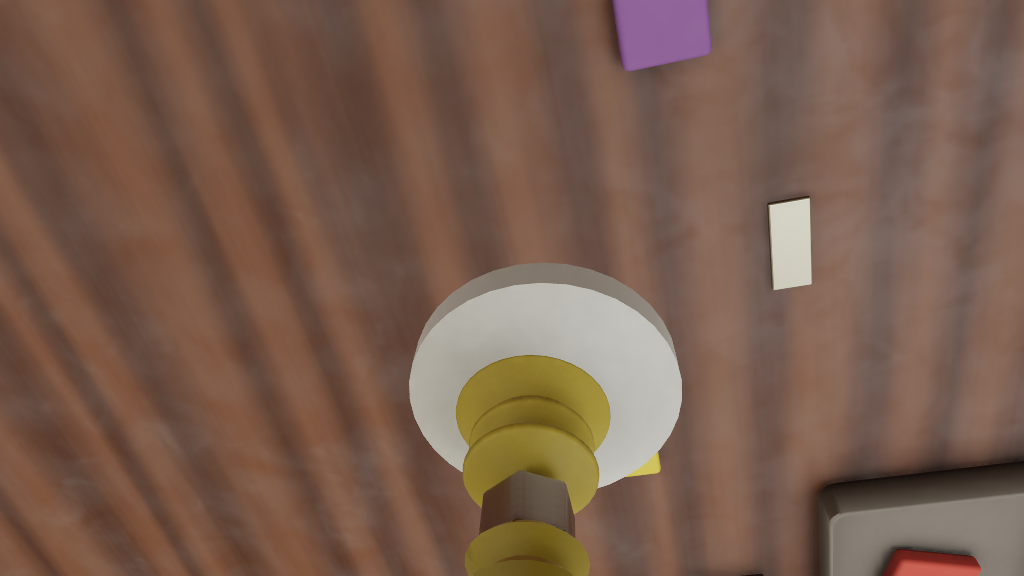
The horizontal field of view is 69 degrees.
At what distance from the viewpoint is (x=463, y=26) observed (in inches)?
12.82

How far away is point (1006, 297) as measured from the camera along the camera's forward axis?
383mm

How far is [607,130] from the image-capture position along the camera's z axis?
0.347m

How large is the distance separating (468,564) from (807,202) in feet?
1.017

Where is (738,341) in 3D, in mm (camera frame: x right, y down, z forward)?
(123, 29, 405)

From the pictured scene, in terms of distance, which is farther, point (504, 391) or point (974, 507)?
point (974, 507)

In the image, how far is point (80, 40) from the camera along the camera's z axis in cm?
33.7

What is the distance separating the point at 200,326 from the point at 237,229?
0.070 meters

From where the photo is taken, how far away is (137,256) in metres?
0.395

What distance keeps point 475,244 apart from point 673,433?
0.169 m

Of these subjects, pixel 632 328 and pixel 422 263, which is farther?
pixel 422 263

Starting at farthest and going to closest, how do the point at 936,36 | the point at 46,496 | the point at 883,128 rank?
1. the point at 46,496
2. the point at 883,128
3. the point at 936,36

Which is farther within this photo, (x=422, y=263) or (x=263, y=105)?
(x=422, y=263)

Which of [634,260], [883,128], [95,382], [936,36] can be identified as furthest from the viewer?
[95,382]

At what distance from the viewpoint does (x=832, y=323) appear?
396 millimetres

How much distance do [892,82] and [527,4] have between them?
0.165m

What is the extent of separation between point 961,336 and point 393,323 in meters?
0.305

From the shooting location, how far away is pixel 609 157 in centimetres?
35.4

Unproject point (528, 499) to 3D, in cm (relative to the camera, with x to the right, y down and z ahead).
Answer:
(0.2, 2.8, 9.7)

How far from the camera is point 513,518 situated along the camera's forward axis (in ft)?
0.311

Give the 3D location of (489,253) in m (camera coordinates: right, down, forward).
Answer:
(-0.012, -0.018, 0.384)

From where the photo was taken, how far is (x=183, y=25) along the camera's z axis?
33.1 cm

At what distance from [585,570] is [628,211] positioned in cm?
28.7
